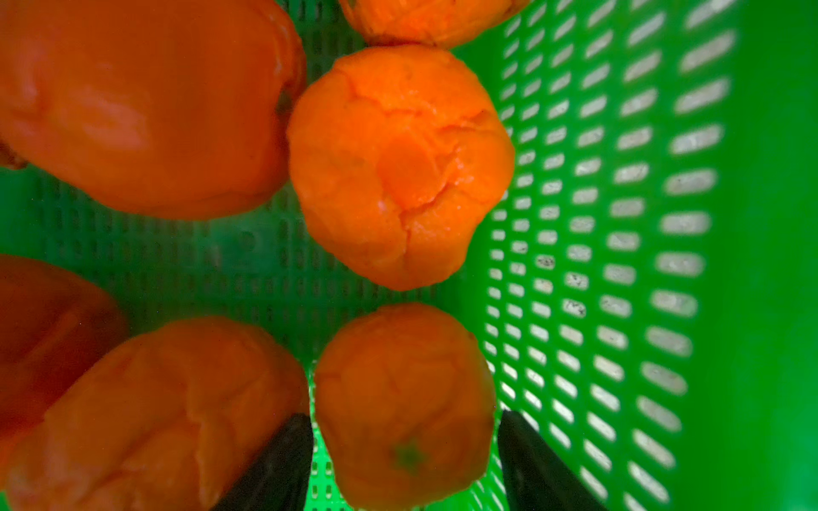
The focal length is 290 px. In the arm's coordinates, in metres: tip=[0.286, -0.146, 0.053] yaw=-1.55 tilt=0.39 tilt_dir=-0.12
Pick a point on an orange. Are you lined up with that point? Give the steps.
Orange: at (405, 407)
Going straight down, the gripper lands at: (405, 419)
Offset right in the image ~ 0.000 m
Offset up in the image ~ 0.009 m
Image right, in the arm's axes = (cos(yaw), sin(yaw)) = (cos(-1.55), sin(-1.55)) = (0.021, -1.000)
Image up, in the arm's axes = (-sin(yaw), cos(yaw)) = (1.000, 0.021)
Move = offset right * image right + offset up * image up = 0.000 * (0.021, -1.000) + 0.009 * (1.000, 0.021) = (0.009, 0.000) m
New position = tip + move = (0.286, -0.146) + (0.009, 0.000) = (0.295, -0.146) m
Length of the move = sqrt(0.009**2 + 0.000**2) = 0.009 m
Lined up (within 0.02 m)? 0.009 < 0.02, so yes
